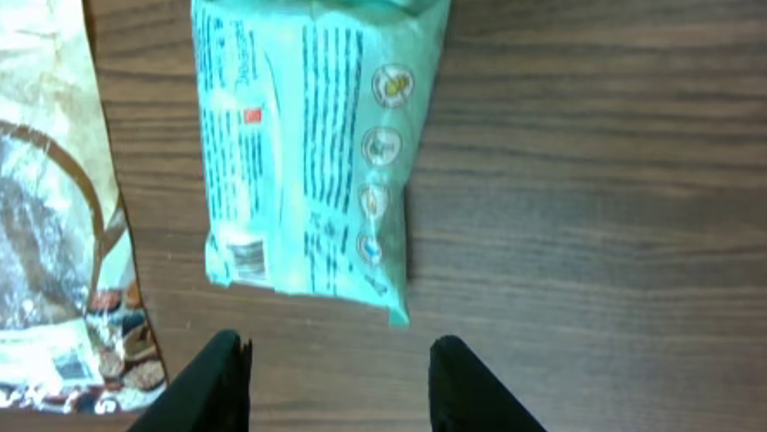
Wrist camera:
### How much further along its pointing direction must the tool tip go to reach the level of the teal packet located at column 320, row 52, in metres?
0.080 metres

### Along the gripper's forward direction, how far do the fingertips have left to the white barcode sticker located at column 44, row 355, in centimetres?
11.6 centimetres

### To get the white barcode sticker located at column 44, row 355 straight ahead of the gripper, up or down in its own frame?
down

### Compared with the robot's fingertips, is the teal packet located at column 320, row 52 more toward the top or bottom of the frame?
top

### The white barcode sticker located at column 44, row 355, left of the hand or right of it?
left

